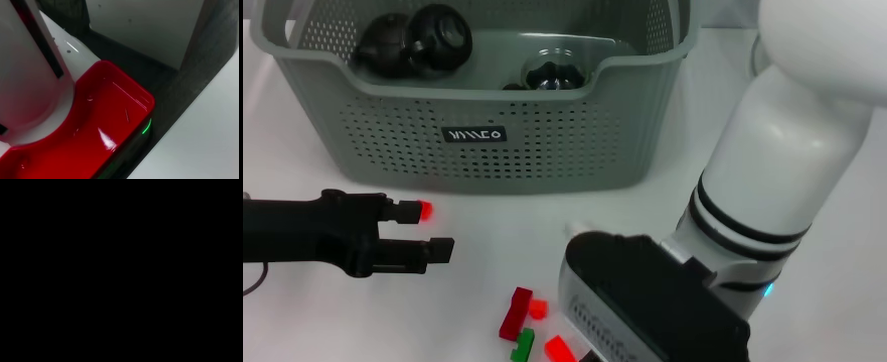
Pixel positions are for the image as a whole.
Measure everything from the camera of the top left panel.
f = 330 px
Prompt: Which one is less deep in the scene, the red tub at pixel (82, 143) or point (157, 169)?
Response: It looks like point (157, 169) is nearer.

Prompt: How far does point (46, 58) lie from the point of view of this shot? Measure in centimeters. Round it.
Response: 56 cm, roughly.

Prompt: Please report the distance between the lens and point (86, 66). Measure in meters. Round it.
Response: Estimated at 0.80 m.

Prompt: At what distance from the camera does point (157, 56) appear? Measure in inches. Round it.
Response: I'd estimate 40 in.

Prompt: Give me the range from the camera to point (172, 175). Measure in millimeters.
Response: The camera is 240 mm from point (172, 175).

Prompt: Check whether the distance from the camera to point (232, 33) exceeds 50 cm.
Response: yes

